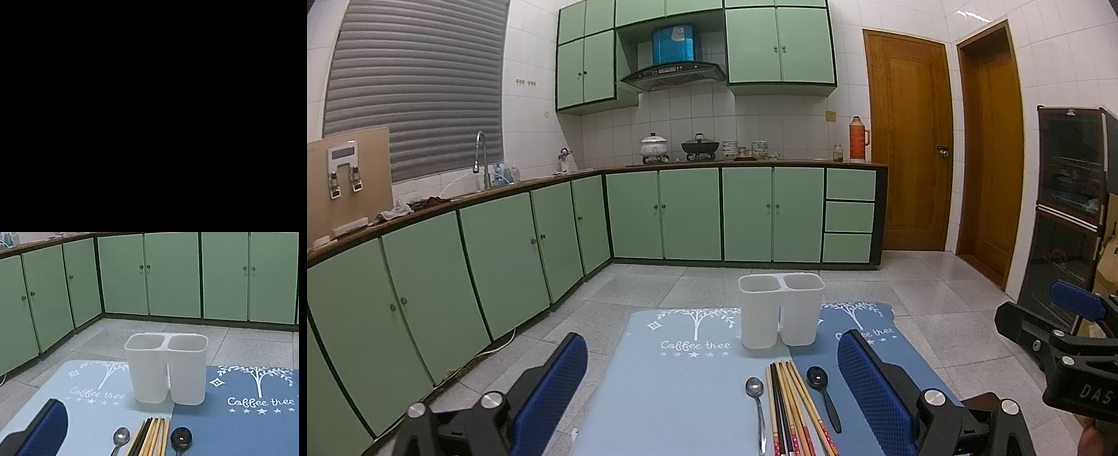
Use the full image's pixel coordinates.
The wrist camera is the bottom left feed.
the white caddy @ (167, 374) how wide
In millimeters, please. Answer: About 145 mm
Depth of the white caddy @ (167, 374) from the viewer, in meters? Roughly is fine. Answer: About 0.55 m
